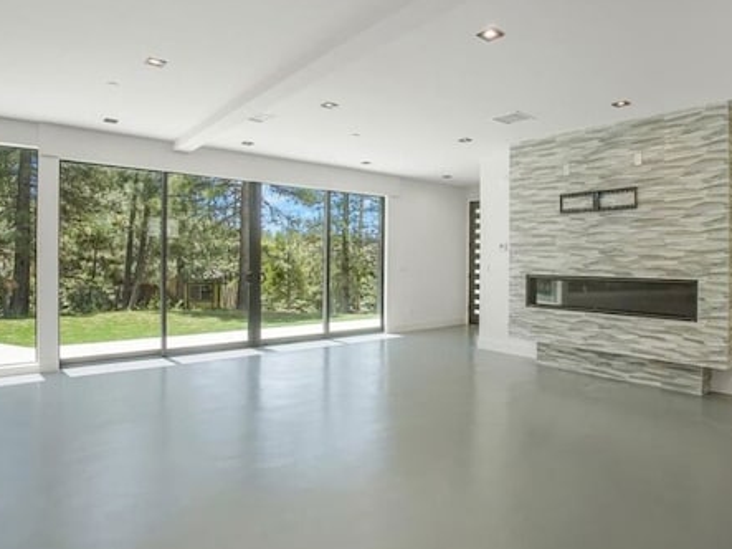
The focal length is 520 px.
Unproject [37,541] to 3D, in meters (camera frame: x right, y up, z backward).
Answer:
(-1.49, -1.22, -2.43)

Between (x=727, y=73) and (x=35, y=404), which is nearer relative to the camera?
(x=727, y=73)

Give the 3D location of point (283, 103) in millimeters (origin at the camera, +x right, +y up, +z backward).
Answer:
(-774, 1628, -5068)

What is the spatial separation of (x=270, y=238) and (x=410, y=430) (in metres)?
4.86

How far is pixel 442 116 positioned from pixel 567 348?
10.2 feet

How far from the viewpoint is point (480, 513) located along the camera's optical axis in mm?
2569

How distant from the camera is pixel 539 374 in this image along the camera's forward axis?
578 centimetres

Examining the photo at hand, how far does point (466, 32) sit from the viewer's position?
3343 mm

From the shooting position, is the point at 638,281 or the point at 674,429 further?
the point at 638,281

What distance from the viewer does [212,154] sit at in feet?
24.0

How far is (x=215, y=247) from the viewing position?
7.56 metres

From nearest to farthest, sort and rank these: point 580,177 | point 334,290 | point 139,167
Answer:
1. point 580,177
2. point 139,167
3. point 334,290

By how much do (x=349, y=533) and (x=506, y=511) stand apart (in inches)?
32.1

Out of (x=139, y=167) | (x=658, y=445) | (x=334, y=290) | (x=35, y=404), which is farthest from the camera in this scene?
(x=334, y=290)

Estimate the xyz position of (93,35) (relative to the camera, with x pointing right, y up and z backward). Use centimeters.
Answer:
(-182, 160, -367)

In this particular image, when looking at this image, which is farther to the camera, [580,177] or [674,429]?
[580,177]

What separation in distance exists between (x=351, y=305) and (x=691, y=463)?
6.41 m

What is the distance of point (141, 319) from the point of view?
7.03 metres

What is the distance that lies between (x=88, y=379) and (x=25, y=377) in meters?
0.71

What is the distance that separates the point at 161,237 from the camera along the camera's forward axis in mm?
7106

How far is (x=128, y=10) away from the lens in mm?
3277

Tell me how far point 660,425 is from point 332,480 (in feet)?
8.75

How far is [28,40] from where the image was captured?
3.80m
